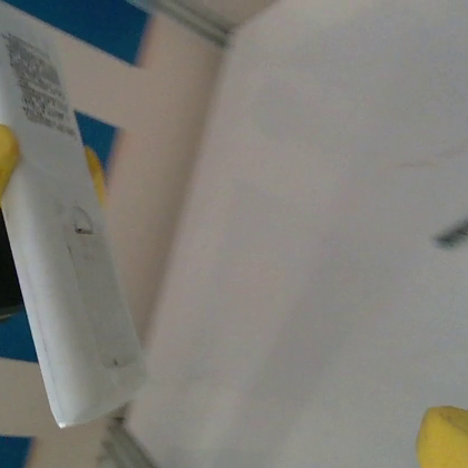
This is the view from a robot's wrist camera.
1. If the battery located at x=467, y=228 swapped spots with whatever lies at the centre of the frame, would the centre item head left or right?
right
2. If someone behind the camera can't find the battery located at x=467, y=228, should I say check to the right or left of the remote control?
right
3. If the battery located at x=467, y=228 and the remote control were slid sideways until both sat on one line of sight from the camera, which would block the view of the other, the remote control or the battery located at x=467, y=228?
the remote control
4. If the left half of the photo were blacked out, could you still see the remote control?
no
